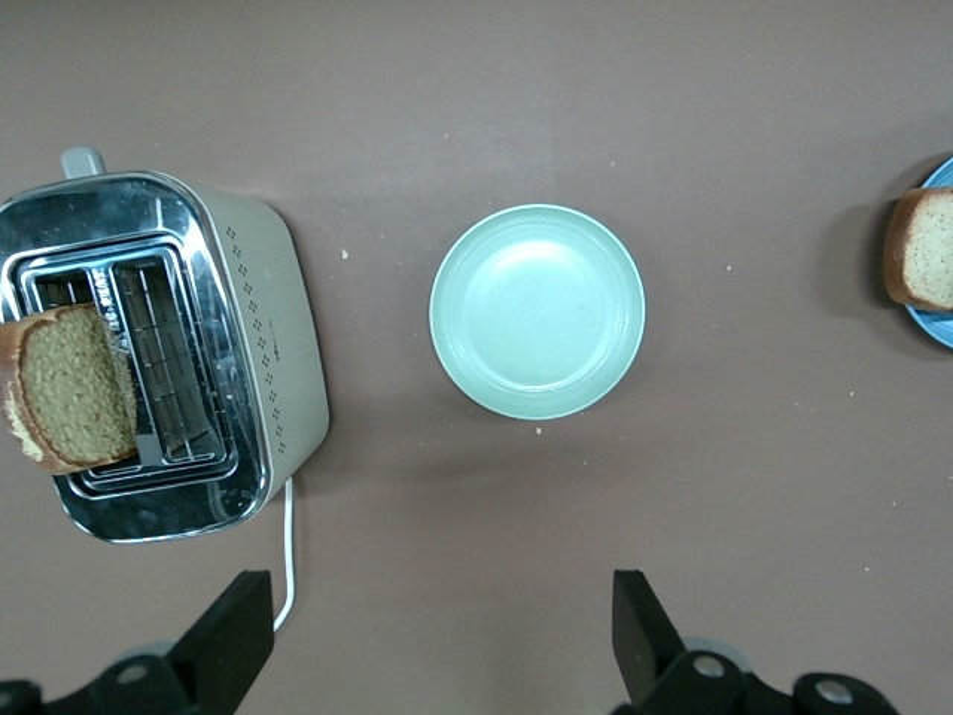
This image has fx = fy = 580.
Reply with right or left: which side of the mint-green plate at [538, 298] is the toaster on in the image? Left.
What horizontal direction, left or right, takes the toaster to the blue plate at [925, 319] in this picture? Right.
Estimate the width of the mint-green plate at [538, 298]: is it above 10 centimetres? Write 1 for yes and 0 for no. 1
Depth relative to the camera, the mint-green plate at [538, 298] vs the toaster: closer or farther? Farther.
